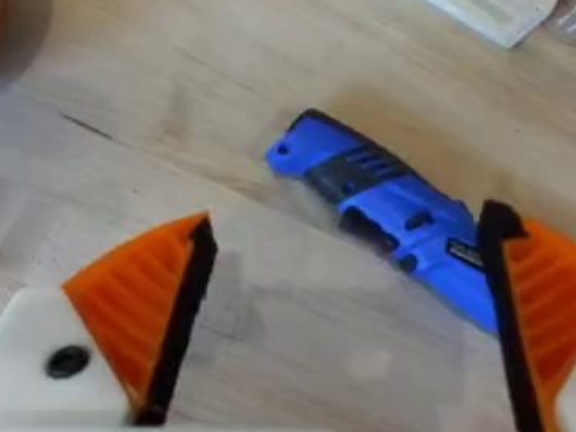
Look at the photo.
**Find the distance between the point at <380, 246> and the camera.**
0.375 metres

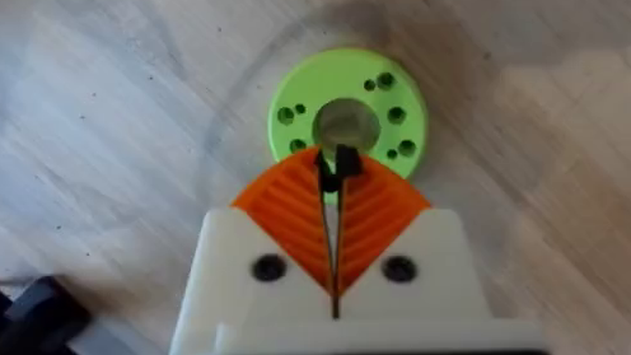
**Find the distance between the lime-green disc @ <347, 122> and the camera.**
0.275 metres

